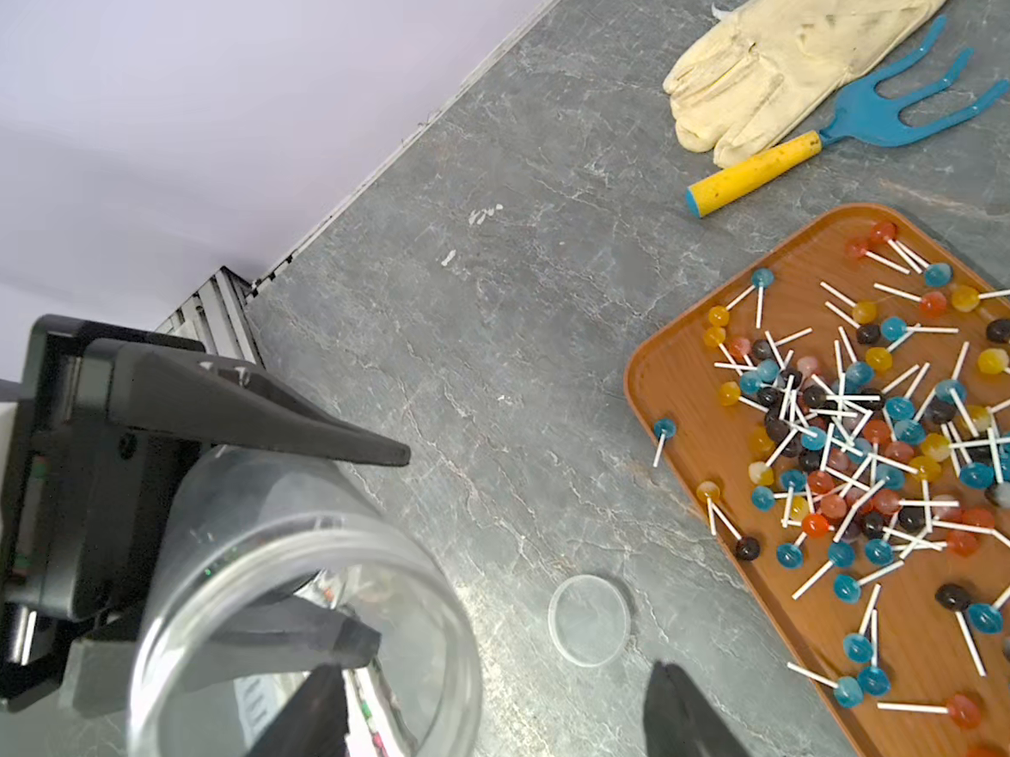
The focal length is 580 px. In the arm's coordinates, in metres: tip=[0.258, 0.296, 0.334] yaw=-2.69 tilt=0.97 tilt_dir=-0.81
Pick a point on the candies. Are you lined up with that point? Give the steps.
Candies: pixel (892, 461)
Where the gripper would land, going straight down: (698, 678)
Gap right in the picture ~ 0.130 m
Gap up in the picture ~ 0.112 m
Picture right, in the arm's axes = (cos(yaw), sin(yaw)) = (cos(-2.69), sin(-2.69)) = (-0.900, -0.436)
Picture up, in the arm's axes = (-sin(yaw), cos(yaw)) = (0.436, -0.900)
Move = gap right * picture right + gap up * picture up = 0.130 * (-0.900, -0.436) + 0.112 * (0.436, -0.900) = (-0.068, -0.157) m
Target = tip + move = (0.258, 0.296) + (-0.068, -0.157) = (0.190, 0.139) m
Length of the move = sqrt((-0.068)**2 + (-0.157)**2) = 0.171 m
Lined up (within 0.02 m)? 0.171 >= 0.02, so no
